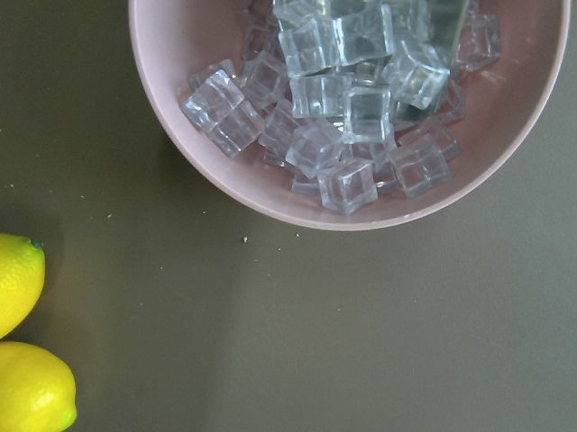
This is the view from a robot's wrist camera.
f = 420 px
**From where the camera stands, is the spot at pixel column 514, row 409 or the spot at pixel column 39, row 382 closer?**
spot at pixel column 39, row 382

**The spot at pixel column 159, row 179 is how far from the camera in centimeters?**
29.8

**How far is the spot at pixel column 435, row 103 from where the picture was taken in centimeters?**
20.4

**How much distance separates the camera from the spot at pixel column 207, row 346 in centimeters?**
30.9

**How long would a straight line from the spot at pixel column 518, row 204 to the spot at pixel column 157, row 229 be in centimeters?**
25.7

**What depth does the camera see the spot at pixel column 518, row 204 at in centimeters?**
29.3

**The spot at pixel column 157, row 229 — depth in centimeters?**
30.1

